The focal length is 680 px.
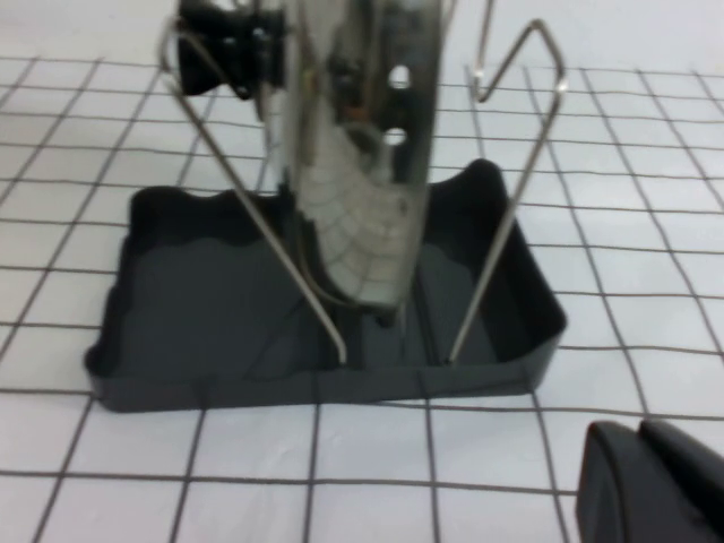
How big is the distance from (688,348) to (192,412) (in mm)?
240

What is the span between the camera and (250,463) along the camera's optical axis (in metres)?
0.279

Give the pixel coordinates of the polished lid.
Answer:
[355,170]

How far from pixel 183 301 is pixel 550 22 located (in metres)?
0.401

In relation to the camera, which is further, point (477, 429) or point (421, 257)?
point (421, 257)

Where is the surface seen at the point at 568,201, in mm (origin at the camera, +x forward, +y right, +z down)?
(432, 134, -56)

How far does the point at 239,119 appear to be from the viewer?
49.7 centimetres

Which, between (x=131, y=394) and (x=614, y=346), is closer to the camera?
(x=131, y=394)

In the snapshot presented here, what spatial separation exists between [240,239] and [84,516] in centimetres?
17.7

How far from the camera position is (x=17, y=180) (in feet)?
1.403

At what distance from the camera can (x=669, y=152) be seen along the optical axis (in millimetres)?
483

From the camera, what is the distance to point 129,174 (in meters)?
0.437

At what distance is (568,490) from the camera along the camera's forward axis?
0.276m

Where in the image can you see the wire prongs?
(497, 250)

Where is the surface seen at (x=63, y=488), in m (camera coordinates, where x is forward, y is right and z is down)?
(0.268, -0.114, 0.078)

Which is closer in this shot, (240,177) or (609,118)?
(240,177)

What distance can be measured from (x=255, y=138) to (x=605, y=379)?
286 millimetres

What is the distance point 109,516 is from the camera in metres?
0.260

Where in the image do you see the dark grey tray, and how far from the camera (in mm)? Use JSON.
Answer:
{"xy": [203, 307], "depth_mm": 347}

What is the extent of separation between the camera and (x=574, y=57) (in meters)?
0.579
